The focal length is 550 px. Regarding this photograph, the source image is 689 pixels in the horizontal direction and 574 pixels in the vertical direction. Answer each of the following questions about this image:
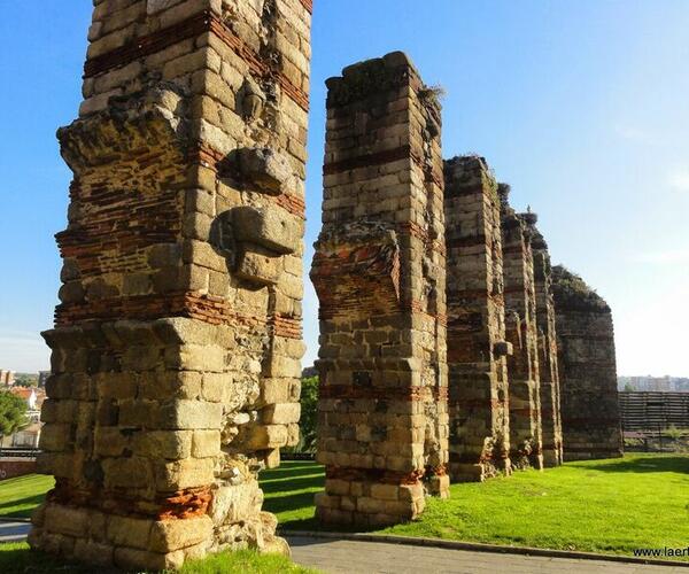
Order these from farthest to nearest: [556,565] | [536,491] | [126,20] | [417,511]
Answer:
[536,491], [417,511], [556,565], [126,20]

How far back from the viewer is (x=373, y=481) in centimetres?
912

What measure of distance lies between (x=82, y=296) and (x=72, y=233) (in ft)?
2.13

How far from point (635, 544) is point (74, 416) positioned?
735 centimetres

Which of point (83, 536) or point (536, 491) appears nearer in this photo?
point (83, 536)

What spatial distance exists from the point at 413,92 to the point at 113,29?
6.02 metres

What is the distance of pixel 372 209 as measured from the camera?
10188 millimetres

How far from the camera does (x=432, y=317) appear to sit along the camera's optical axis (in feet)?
34.2

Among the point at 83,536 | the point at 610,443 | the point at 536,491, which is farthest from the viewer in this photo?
the point at 610,443

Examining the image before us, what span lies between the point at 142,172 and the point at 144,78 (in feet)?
3.68

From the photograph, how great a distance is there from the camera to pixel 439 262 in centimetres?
1102

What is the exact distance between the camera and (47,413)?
5.18 m

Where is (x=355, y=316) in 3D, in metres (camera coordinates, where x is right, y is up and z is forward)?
(0.20, -0.52, 9.80)

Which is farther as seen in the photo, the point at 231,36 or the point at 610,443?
the point at 610,443

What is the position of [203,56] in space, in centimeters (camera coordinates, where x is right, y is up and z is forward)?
(-132, 217, 515)

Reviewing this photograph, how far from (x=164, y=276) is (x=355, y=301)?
5271mm

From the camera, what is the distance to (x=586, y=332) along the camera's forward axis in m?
25.8

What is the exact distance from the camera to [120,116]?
5016mm

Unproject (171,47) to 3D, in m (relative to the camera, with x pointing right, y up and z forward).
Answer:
(-1.71, 2.36, 5.40)

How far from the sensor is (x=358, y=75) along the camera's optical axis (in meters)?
10.8

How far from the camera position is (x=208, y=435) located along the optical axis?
15.4 feet

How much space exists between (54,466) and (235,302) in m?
2.24

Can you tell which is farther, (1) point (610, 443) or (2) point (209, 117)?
(1) point (610, 443)
